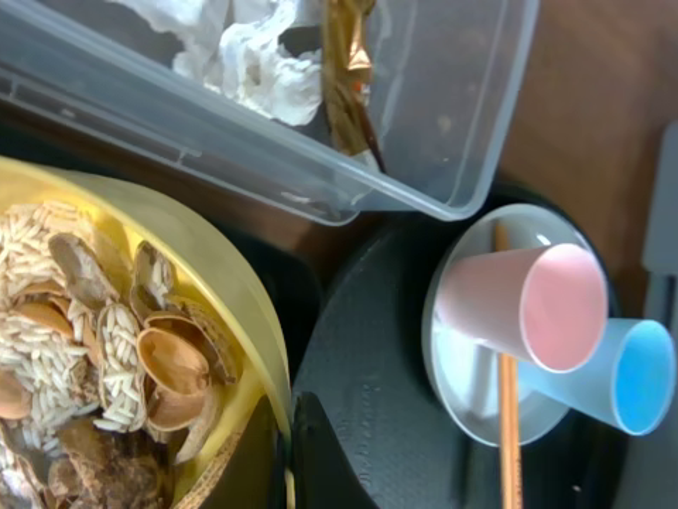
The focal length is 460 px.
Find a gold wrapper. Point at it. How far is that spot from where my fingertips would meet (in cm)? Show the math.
Where the fingertips would meet: at (288, 418), depth ≈ 9.5 cm
Gold wrapper: at (346, 65), depth ≈ 27.0 cm
Ahead = object depth - fingertip depth = 27.0 - 9.5 = 17.5 cm
Right of the fingertips ≈ 3.2 cm
Down from the fingertips ≈ -14.6 cm
Total distance = √(ahead² + right² + down²) = √(17.5² + 3.2² + (-14.6)²) = 23.0 cm
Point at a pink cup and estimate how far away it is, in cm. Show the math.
Position in the image: (520, 296)
Edge pixels: (504, 352), (544, 247)
Apparent span = √((544 - 504)² + (352 - 247)²) = 112 px
Actual span ≈ 6.6 cm
Depth = focal length · actual span / apparent span = 460 · 6.6 / 112 = 27.1 cm
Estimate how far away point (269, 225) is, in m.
0.286
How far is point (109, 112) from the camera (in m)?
0.235
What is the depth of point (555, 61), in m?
0.407
